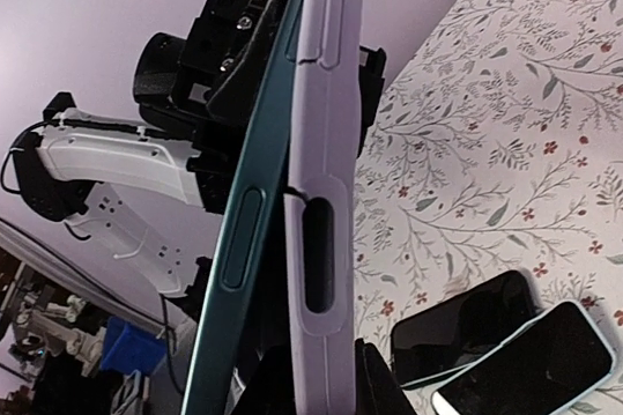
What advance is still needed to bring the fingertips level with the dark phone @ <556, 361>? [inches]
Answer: 3.1 in.
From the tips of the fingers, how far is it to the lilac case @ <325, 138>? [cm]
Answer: 6.3 cm.
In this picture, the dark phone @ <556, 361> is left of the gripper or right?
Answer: Right.
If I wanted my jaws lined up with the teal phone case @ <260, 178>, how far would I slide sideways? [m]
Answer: Left by 0.011 m.
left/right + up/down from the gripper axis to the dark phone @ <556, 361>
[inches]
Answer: Right by 7.0 in; down by 5.6 in.
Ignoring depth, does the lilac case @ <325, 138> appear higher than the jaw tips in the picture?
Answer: Yes.
